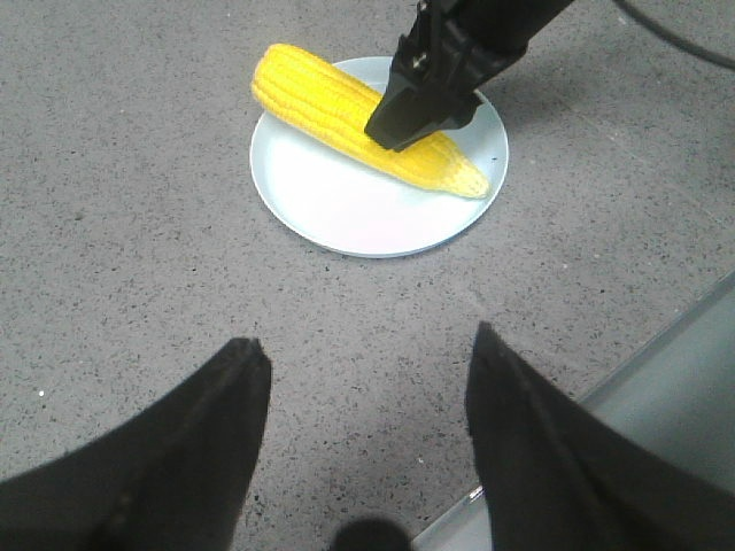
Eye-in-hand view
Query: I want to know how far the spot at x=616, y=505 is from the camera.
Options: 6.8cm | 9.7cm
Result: 6.8cm
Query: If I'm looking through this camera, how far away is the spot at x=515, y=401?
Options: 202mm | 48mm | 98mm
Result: 98mm
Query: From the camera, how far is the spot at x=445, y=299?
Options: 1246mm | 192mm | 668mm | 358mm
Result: 358mm
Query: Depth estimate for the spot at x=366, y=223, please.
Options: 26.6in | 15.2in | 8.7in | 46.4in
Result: 15.2in
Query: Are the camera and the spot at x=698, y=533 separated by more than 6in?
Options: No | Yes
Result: No
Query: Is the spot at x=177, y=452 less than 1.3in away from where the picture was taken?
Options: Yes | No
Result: No
